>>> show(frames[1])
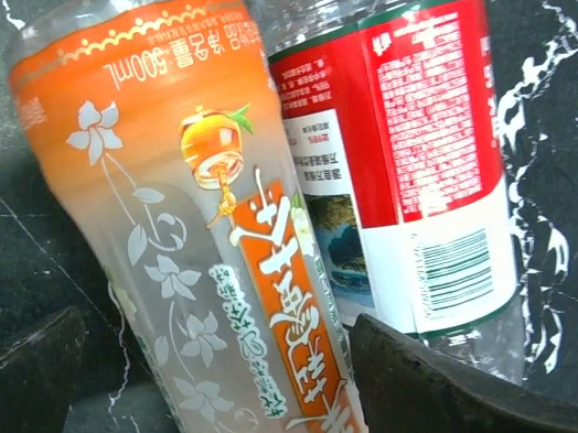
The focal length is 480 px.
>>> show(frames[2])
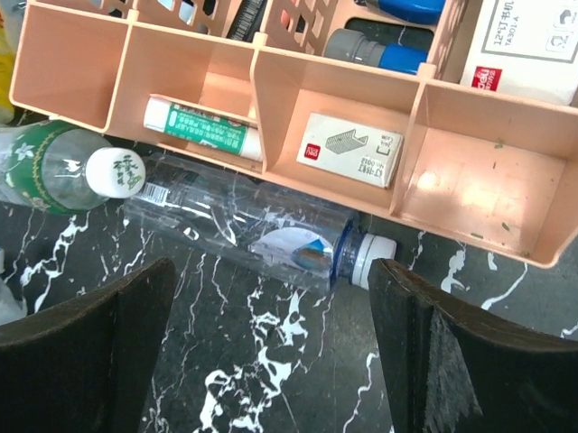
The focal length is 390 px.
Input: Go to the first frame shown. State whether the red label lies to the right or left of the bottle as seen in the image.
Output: right
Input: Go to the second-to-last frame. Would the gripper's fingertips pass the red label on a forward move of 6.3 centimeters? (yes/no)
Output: yes
